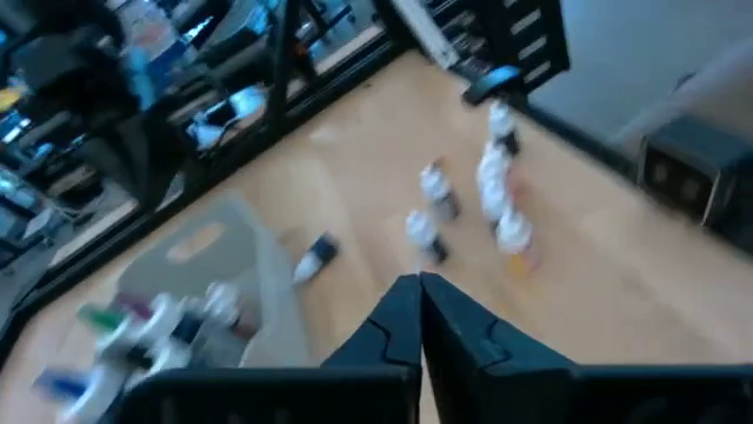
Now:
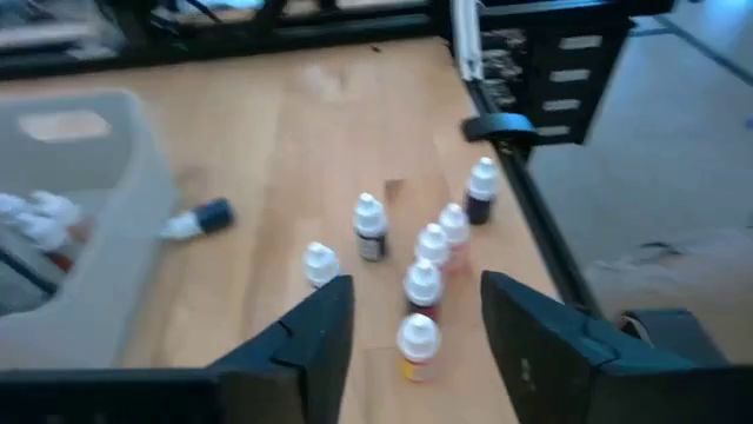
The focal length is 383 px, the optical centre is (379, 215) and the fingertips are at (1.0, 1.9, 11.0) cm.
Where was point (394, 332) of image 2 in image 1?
[494, 245]
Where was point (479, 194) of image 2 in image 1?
[502, 131]
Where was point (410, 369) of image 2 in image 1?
[521, 261]
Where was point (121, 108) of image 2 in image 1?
[231, 209]
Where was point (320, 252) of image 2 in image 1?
[416, 218]
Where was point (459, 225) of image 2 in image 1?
[501, 156]
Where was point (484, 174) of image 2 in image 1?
[497, 116]
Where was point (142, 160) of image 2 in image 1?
[262, 233]
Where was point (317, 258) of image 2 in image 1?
[416, 224]
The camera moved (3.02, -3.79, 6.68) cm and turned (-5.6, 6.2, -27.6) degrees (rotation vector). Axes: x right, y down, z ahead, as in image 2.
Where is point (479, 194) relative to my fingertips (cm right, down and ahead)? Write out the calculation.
In image 1: (502, 131)
Lens distortion: small
Without the rotation = (502, 131) rotated by (5.6, -6.2, 27.6) degrees = (494, 152)
Parallax in y = 152 - 194 = -42 px
Pixels from centre = 152 - 215 = -63 px
Depth = (focal length · move down - pixels from centre · move ahead) / parallax = (383 · (-3.79) - (-63) · 6.68) / (-42) = (-1451.57 - (-420.84)) / (-42) = -1030.73 / (-42) = 24.5 cm
Right of the camera = (x - centre x) · depth / focal length = (479 - 379) · 24.5 / 383 = 6.4 cm
Down from the camera = (y - centre y) · depth / focal length = (194 - 215) · 24.5 / 383 = -1.3 cm
Offset = (right, down, depth) - fingertips = (6.4, -1.3, 24.5) - (1.0, 1.9, 11.0) = (5.4, -3.2, 13.5) cm
Between the fingers? no
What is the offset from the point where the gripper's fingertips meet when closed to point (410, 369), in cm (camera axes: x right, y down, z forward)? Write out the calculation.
In image 1: (521, 261)
Lens distortion: small
Without the rotation = (521, 261) rotated by (5.6, -6.2, 27.6) degrees = (449, 272)
Parallax in y = 272 - 369 = -97 px
Pixels from centre = 272 - 215 = 57 px
Depth = (focal length · move down - pixels from centre · move ahead) / parallax = (383 · (-3.79) - 57 · 6.68) / (-97) = (-1451.57 - 380.76) / (-97) = -1832.33 / (-97) = 18.9 cm
Right of the camera = (x - centre x) · depth / focal length = (410 - 379) · 18.9 / 383 = 1.5 cm
Down from the camera = (y - centre y) · depth / focal length = (369 - 215) · 18.9 / 383 = 7.6 cm
Offset = (right, down, depth) - fingertips = (1.5, 7.6, 18.9) - (1.0, 1.9, 11.0) = (0.5, 5.7, 7.9) cm
Between the fingers? no
